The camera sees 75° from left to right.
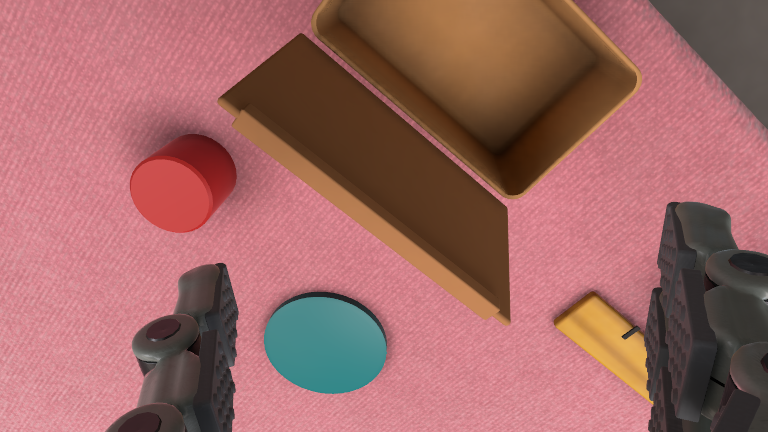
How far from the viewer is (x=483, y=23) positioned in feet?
1.098

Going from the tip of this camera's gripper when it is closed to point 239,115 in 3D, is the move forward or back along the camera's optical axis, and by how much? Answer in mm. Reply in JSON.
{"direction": "forward", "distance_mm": 52}

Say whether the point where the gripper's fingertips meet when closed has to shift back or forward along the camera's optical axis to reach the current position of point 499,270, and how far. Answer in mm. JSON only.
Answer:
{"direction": "forward", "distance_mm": 110}

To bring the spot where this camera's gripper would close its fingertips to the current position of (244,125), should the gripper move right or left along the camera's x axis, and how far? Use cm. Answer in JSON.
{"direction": "left", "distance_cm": 6.9}

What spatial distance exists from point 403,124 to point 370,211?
0.303ft

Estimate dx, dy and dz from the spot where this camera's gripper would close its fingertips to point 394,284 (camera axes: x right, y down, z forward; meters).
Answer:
(-0.005, 0.041, 0.292)

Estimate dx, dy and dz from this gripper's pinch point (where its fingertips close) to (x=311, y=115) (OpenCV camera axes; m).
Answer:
(-0.047, -0.064, 0.084)

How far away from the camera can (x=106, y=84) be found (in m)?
0.376

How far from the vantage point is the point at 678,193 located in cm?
38.0

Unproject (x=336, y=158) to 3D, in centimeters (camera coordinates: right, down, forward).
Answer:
(-2.1, -2.5, 22.0)

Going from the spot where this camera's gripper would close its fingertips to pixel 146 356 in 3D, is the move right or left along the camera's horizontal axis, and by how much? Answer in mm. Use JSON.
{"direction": "left", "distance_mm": 67}

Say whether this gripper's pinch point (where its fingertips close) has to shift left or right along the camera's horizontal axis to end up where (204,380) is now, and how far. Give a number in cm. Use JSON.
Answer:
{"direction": "left", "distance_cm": 5.1}

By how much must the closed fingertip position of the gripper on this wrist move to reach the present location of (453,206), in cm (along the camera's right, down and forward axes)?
(2.2, -2.4, 12.0)

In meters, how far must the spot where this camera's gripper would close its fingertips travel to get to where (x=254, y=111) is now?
0.104

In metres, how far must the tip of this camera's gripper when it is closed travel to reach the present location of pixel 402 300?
0.304

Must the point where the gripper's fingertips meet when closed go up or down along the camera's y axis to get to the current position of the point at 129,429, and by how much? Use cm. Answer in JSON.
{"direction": "down", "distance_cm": 2.0}

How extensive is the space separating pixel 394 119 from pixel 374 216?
90 millimetres

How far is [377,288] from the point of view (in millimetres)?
439

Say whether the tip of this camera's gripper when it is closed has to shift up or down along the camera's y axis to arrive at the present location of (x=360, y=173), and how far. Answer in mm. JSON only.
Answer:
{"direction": "up", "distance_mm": 38}

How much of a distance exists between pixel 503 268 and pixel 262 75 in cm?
15.0
